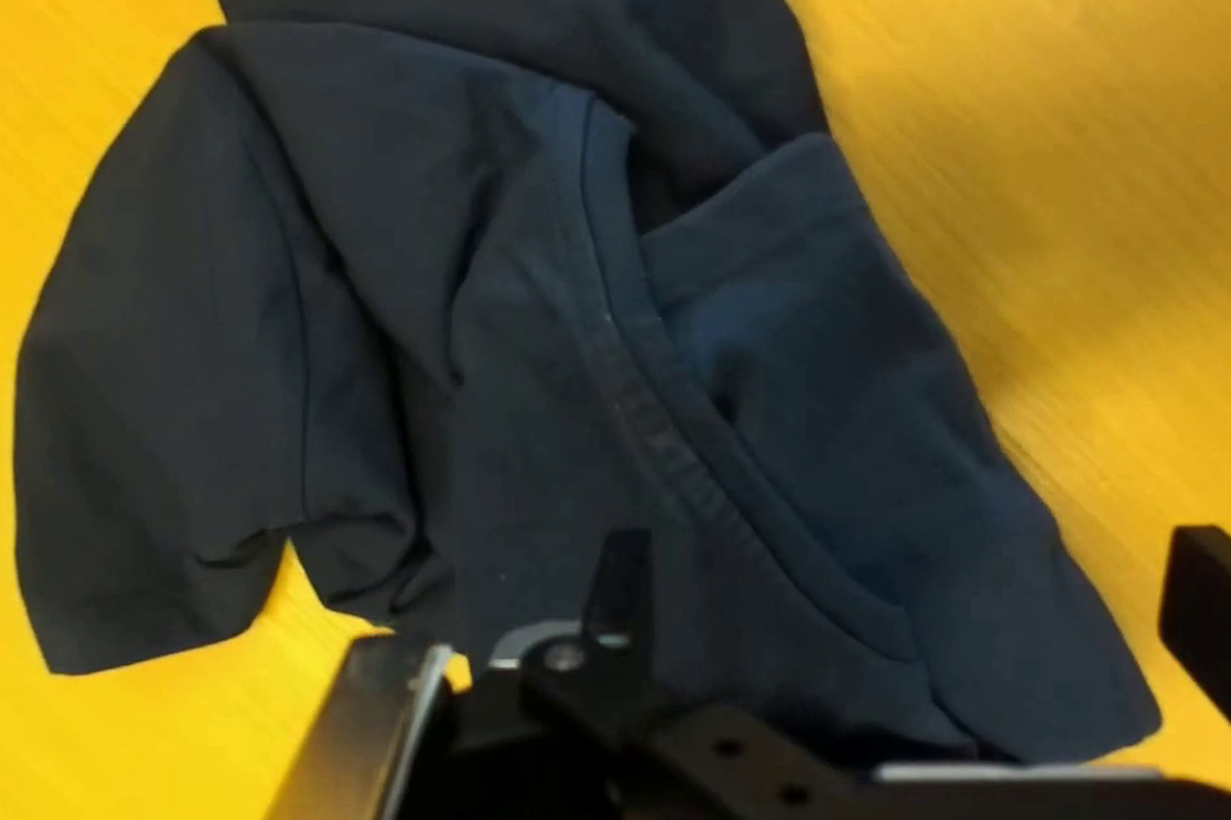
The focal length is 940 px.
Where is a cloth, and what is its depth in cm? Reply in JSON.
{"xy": [500, 336], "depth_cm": 23.4}
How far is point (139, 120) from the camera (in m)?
0.252
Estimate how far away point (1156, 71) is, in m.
0.253
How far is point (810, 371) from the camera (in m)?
0.217
